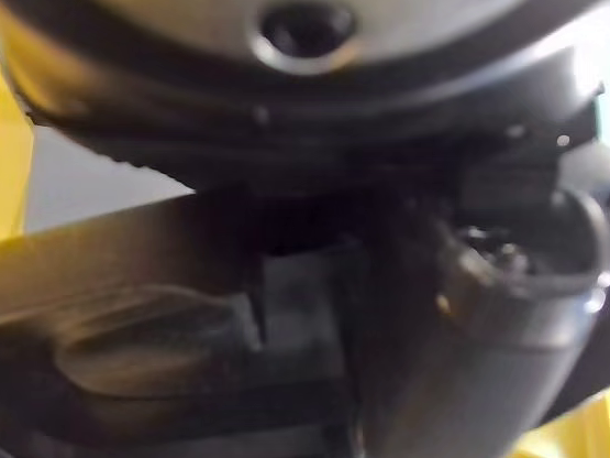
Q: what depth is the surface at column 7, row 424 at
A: Approximately 7.8 centimeters.
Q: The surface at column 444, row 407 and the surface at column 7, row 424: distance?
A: Approximately 10.4 centimeters.
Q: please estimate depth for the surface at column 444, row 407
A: Approximately 5.8 centimeters.
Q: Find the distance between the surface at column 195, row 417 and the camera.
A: Approximately 8.0 centimeters.
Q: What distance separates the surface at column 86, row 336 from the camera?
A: Approximately 7.0 centimeters.
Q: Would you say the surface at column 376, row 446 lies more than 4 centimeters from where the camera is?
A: Yes.
